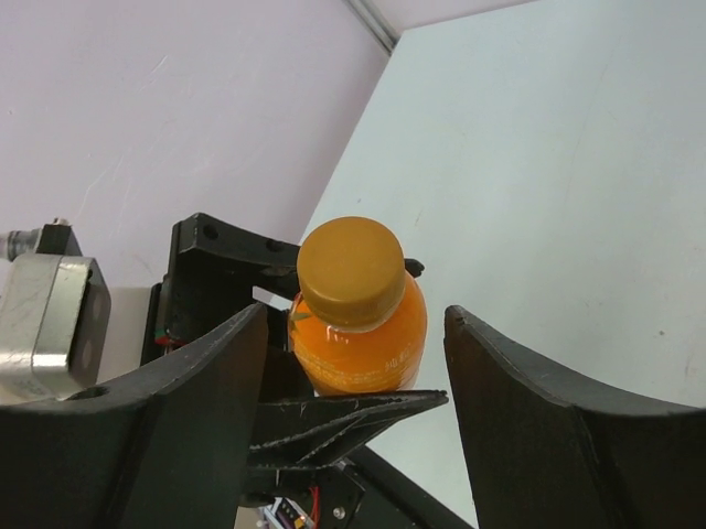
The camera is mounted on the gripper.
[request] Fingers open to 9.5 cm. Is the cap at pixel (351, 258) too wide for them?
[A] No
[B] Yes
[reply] [A]
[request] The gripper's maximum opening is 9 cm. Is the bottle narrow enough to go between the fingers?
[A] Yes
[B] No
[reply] [A]
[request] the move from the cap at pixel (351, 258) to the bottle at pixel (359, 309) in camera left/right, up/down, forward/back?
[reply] 0.3 cm right; 1.8 cm down; 0.6 cm back
